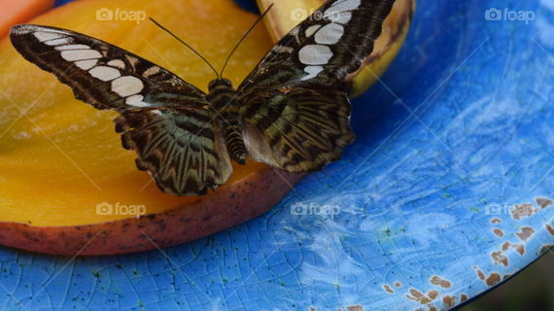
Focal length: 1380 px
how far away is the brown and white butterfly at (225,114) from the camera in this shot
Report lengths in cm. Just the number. 32.1
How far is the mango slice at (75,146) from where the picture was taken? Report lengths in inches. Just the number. 13.3
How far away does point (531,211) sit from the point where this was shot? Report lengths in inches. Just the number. 13.3
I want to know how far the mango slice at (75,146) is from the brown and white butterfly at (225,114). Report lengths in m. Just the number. 0.042
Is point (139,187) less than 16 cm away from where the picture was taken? No.
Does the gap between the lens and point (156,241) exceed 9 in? Yes.
